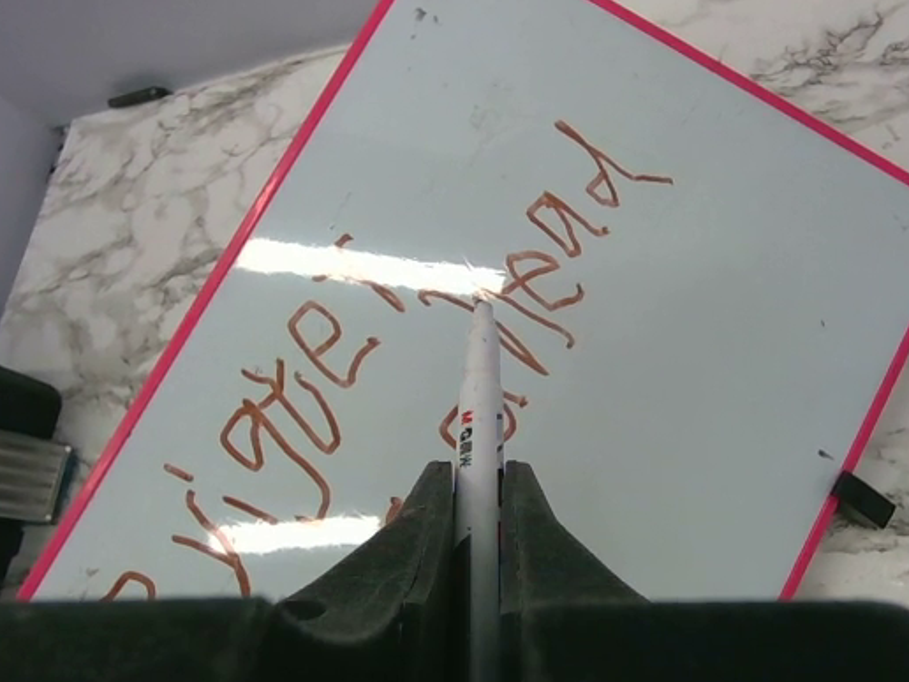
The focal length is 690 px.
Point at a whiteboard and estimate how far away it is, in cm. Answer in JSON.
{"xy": [714, 274], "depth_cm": 32.4}
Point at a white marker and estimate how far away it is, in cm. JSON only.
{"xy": [476, 511], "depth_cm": 11.2}
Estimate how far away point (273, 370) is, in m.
0.30
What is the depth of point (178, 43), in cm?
64.7
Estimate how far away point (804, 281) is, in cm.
32.7
